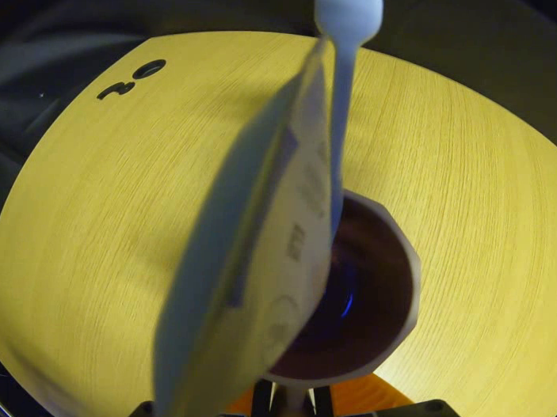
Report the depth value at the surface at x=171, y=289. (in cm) approx. 17.3 centimeters
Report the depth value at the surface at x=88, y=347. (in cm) approx. 15.8 centimeters
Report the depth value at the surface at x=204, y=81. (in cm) approx. 26.7 centimeters
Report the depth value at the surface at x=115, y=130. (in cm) approx. 25.0 centimeters
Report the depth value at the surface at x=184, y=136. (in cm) approx. 23.5 centimeters
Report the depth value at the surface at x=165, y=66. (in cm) approx. 29.1 centimeters
